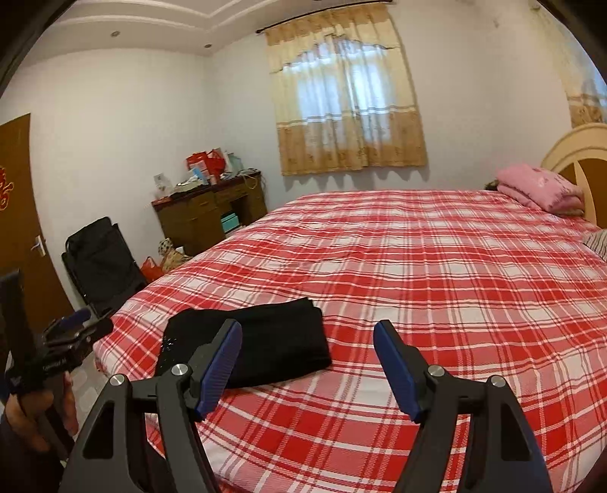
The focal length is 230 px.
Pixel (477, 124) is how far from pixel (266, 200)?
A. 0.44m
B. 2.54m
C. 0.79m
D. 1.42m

B

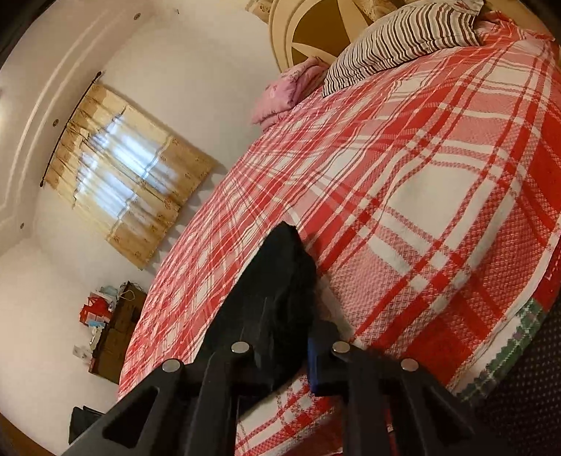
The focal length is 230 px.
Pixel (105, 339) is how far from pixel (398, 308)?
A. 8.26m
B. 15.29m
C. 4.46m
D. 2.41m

D

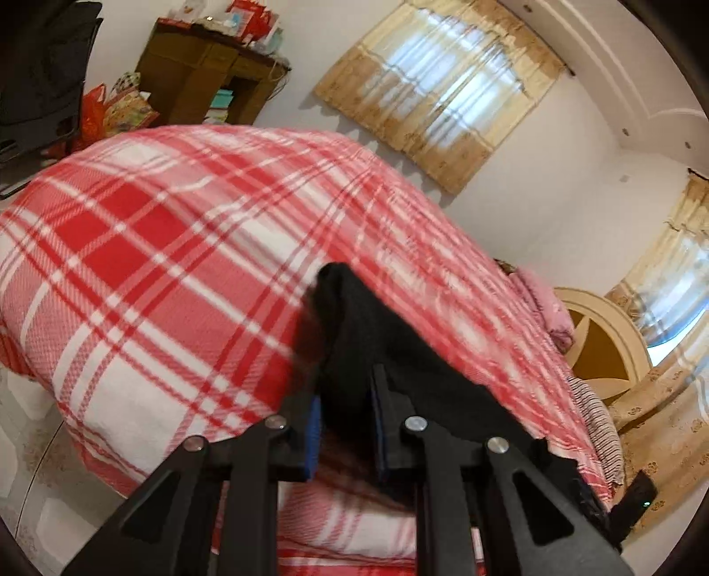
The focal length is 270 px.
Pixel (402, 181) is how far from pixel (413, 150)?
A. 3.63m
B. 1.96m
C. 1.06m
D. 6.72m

C

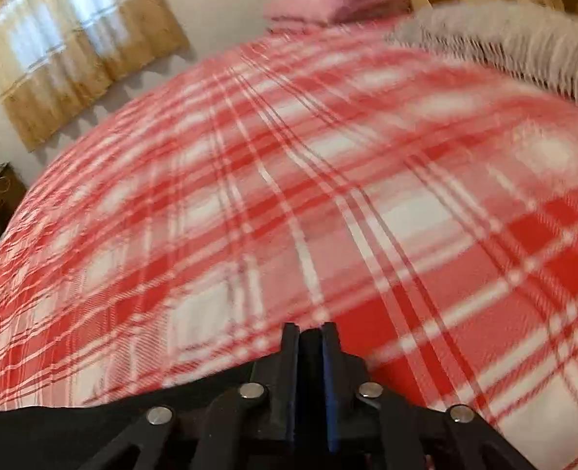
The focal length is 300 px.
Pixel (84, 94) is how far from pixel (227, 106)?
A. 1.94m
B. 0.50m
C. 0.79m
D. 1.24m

A

